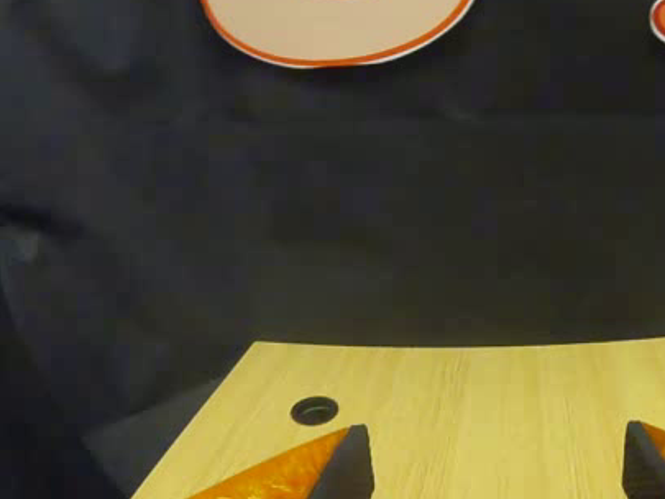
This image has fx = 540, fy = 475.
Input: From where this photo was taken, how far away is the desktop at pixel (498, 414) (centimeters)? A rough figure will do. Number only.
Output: 48
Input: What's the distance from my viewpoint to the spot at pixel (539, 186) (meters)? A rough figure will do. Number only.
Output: 0.45
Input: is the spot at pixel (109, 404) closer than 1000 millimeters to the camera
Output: Yep.
